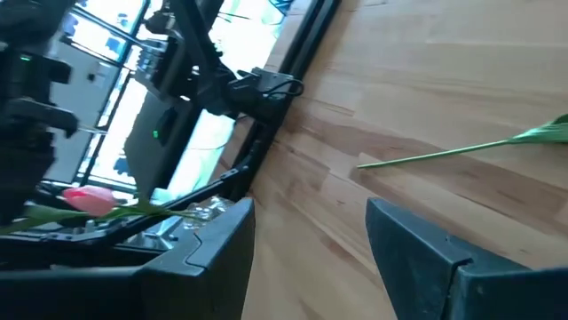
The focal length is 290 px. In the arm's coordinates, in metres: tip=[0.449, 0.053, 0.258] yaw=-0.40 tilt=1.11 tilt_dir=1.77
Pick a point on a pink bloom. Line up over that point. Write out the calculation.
Pink bloom: at (90, 198)
Where the gripper would land: (513, 268)
Error right in the picture ≈ -0.271 m
Error up in the picture ≈ 0.063 m
Picture right, in the arm's axes = (cos(yaw), sin(yaw)) = (cos(-0.40), sin(-0.40)) = (0.921, -0.389)
Picture up, in the arm's axes = (-sin(yaw), cos(yaw)) = (0.389, 0.921)
Move = error right × picture right + error up × picture up = -0.271 × (0.921, -0.389) + 0.063 × (0.389, 0.921) = (-0.225, 0.163) m
New position = tip + move = (0.449, 0.053) + (-0.225, 0.163) = (0.224, 0.216) m
Distance to move = √((-0.225)² + 0.163²) = 0.278 m
Lined up before moving (within 0.02 m)? 0.278 ≥ 0.02, so no
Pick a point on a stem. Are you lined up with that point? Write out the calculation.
Stem: at (468, 149)
Where the gripper would land: (513, 268)
Error right in the picture ≈ -0.005 m
Error up in the picture ≈ 0.126 m
Picture right, in the arm's axes = (cos(yaw), sin(yaw)) = (cos(-0.40), sin(-0.40)) = (0.921, -0.389)
Picture up, in the arm's axes = (-sin(yaw), cos(yaw)) = (0.389, 0.921)
Move = error right × picture right + error up × picture up = -0.005 × (0.921, -0.389) + 0.126 × (0.389, 0.921) = (0.044, 0.118) m
New position = tip + move = (0.449, 0.053) + (0.044, 0.118) = (0.493, 0.171) m
Distance to move = √(0.044² + 0.118²) = 0.126 m
Lined up (within 0.02 m)? 0.126 ≥ 0.02, so no
